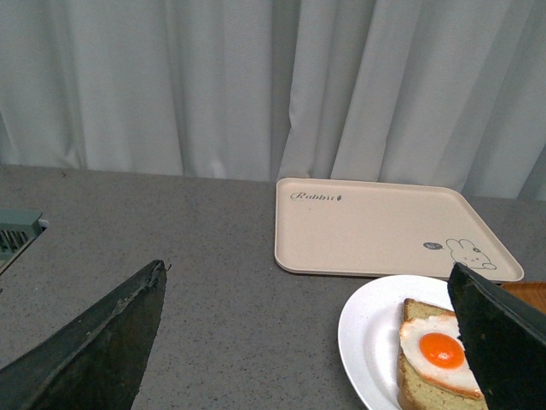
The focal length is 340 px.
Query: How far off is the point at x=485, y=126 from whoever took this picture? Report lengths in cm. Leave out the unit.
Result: 63.9
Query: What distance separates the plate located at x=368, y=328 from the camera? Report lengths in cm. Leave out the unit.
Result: 39.9
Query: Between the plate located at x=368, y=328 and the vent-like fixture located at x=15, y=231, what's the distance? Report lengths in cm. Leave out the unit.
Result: 54.5
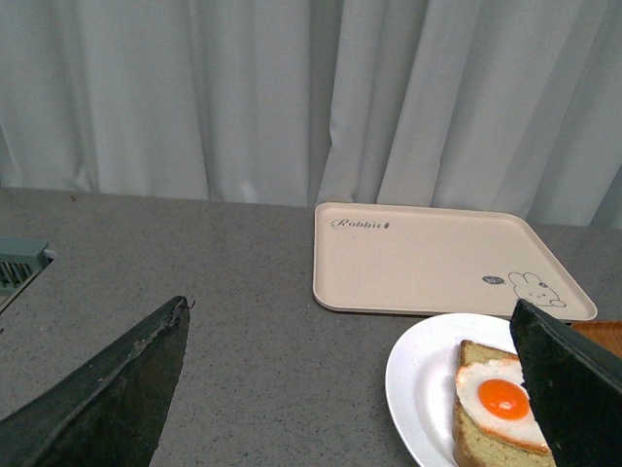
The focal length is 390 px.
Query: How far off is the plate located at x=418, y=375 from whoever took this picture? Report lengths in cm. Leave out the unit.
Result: 39.7
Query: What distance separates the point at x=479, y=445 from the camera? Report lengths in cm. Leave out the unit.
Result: 32.9
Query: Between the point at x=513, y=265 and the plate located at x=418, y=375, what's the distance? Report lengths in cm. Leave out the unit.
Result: 30.6
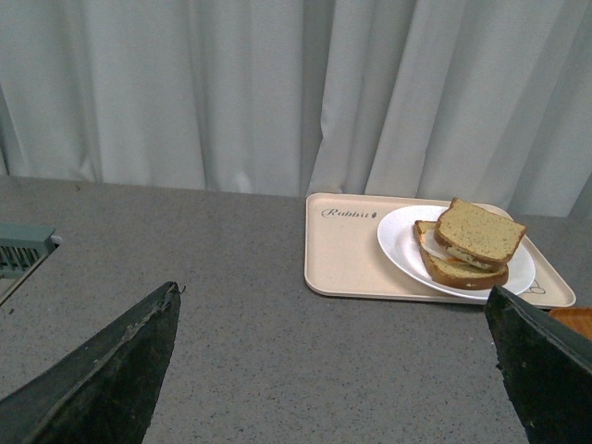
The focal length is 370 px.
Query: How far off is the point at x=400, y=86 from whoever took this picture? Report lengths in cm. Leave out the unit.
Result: 57.4
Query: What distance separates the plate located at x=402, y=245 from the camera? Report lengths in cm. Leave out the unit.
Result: 58.2
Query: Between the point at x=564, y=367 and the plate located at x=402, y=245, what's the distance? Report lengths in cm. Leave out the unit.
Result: 52.2
